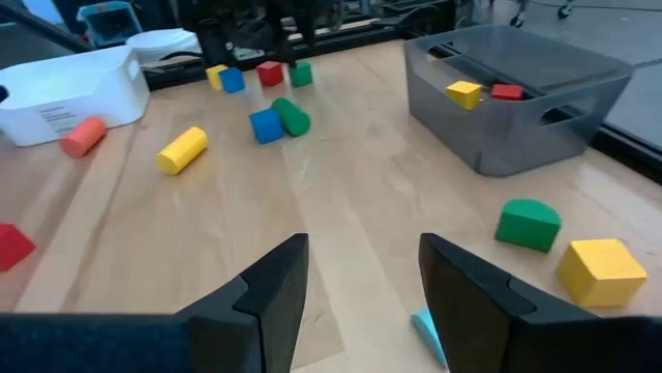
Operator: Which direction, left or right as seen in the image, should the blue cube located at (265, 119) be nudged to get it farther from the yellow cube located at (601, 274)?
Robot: Left
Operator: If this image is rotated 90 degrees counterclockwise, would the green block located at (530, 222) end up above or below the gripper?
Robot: Above
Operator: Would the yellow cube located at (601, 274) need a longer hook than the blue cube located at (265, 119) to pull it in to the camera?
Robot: No
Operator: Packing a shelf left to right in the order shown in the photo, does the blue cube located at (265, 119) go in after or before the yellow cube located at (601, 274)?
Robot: Before
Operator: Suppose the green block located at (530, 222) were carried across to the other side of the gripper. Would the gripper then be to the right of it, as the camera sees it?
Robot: Yes
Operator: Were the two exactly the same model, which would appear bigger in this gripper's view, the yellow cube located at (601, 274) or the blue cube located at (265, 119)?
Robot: The yellow cube
